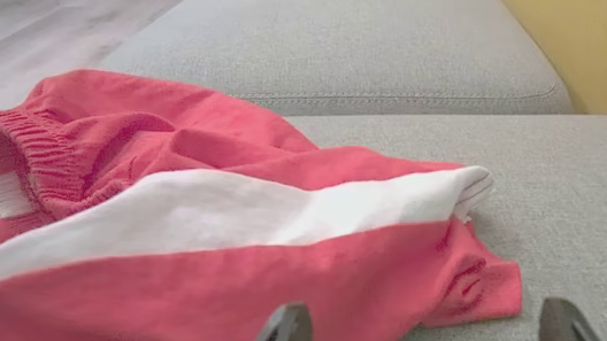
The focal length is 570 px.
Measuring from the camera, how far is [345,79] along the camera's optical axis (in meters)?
0.622

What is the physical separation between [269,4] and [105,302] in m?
0.720

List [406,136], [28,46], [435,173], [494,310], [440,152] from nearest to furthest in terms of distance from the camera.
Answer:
[494,310] → [435,173] → [440,152] → [406,136] → [28,46]

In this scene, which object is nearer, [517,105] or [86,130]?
[86,130]

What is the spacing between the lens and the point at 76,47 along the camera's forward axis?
2.187 m

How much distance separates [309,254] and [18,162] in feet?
0.486

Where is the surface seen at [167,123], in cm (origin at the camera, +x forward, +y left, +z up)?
(29.7, 6.3, 2.1)

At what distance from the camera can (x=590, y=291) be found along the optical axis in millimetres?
223

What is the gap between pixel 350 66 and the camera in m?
0.638

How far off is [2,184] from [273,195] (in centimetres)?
13.7

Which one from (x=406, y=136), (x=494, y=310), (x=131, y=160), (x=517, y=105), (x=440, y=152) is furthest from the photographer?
(x=517, y=105)

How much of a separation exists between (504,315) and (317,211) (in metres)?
0.087

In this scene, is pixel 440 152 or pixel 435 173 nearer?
pixel 435 173

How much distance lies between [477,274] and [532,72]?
1.577 feet

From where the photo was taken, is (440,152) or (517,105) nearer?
(440,152)

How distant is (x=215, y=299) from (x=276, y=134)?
0.137m

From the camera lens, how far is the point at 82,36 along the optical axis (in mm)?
2332

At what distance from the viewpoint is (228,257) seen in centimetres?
17.6

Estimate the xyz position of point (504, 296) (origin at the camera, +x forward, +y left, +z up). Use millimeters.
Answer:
(215, -80, -50)

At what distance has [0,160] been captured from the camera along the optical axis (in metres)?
0.267

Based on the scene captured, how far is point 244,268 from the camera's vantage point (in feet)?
0.578

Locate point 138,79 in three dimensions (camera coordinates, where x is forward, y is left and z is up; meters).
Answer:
(0.328, 0.083, 0.045)

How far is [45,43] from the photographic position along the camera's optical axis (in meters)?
2.261
